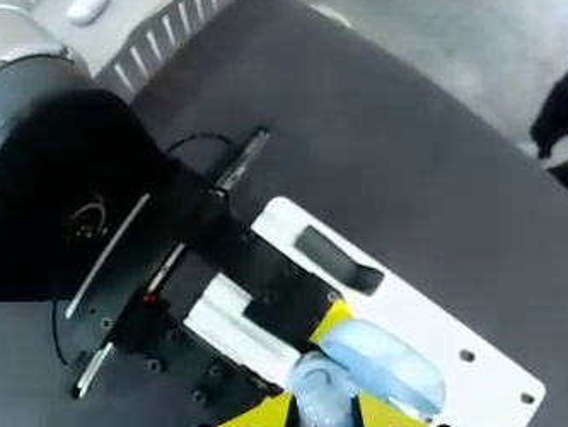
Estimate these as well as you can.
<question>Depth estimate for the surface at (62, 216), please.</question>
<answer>Around 90mm.</answer>
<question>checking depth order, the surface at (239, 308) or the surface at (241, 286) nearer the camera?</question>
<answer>The surface at (241, 286).</answer>
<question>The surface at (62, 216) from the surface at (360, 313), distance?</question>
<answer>Around 217mm.</answer>
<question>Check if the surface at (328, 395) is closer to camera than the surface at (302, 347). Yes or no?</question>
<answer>Yes.</answer>
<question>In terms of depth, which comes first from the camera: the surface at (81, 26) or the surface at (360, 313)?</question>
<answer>The surface at (360, 313).</answer>
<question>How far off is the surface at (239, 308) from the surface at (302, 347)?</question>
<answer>Around 146mm.</answer>
